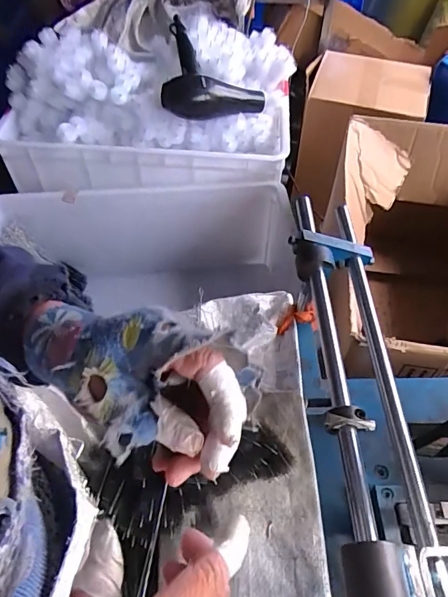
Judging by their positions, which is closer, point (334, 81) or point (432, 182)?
point (432, 182)

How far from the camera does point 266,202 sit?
98.2 centimetres

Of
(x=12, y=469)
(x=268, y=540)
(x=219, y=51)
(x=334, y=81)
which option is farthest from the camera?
(x=334, y=81)

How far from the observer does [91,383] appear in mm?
230

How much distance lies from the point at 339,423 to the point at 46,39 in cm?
105.1

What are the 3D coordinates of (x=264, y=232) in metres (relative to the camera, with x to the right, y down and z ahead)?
(0.093, -0.150, 1.046)

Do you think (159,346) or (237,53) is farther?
(237,53)

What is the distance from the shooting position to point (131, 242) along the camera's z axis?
3.713 feet

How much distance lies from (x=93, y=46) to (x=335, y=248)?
846 millimetres

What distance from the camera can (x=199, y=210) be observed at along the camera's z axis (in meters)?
1.032

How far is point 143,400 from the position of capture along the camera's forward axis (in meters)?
0.226

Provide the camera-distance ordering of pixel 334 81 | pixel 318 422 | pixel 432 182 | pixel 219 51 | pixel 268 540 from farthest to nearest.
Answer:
pixel 334 81 → pixel 219 51 → pixel 432 182 → pixel 318 422 → pixel 268 540

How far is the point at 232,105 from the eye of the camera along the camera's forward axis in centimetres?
100.3

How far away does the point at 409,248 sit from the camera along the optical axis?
39.21 inches

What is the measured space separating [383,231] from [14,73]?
34.51 inches

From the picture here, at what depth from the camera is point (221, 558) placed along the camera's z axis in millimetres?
214

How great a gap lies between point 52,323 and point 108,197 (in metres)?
0.815

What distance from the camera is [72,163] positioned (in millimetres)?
968

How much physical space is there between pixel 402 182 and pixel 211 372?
2.682ft

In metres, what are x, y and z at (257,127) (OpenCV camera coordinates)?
(0.073, -0.371, 1.008)

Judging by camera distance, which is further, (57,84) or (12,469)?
(57,84)

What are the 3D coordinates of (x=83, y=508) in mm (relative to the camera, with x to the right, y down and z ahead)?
(-107, 160, 345)

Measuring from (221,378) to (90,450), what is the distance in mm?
271
